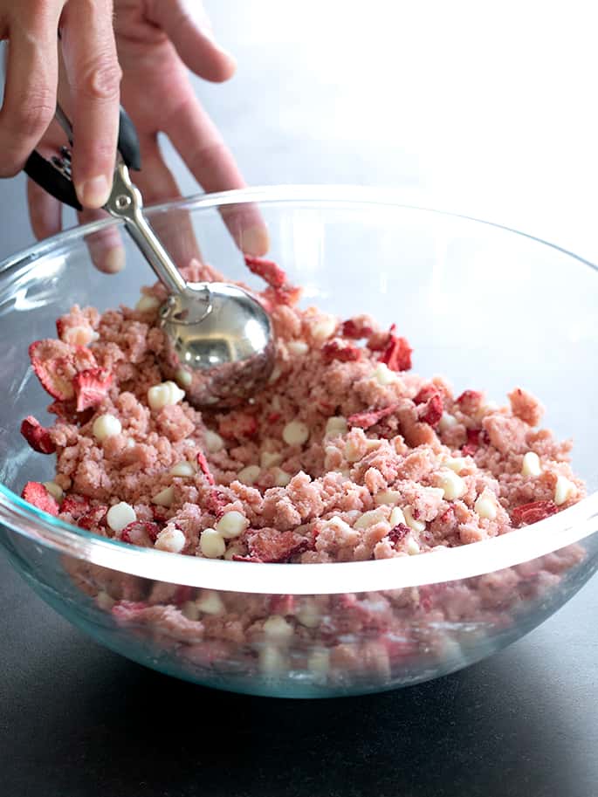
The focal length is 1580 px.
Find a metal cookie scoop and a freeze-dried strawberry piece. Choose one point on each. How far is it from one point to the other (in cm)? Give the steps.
Metal cookie scoop: pixel (190, 309), depth ≈ 61.4 cm
Freeze-dried strawberry piece: pixel (59, 366), depth ≈ 59.1 cm
Offset across the image ≈ 5.3 cm
Depth offset = 61.4 - 59.1 = 2.3 cm
Straight-line distance = sqrt(offset across the image^2 + depth offset^2) = sqrt(5.3^2 + 2.3^2) = 5.8 cm
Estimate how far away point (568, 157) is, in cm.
86.0
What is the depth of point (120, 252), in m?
0.649
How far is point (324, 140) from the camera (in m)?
0.885
